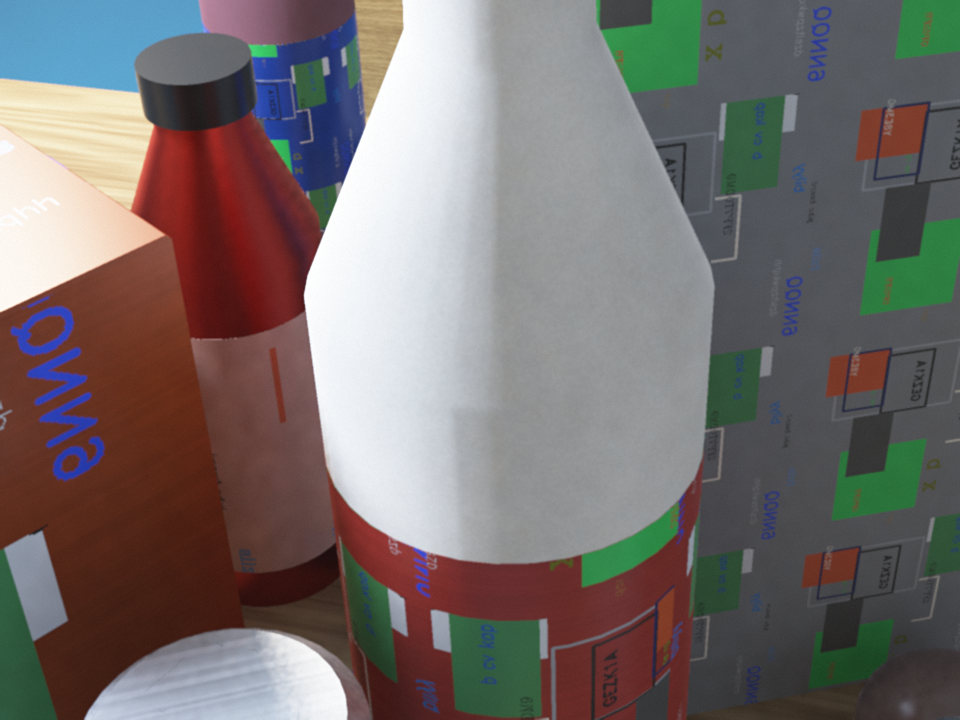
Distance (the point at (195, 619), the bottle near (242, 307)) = 10.2 cm
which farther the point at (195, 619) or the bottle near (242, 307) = the bottle near (242, 307)
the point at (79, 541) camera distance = 30.3 cm
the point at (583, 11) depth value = 24.5 cm
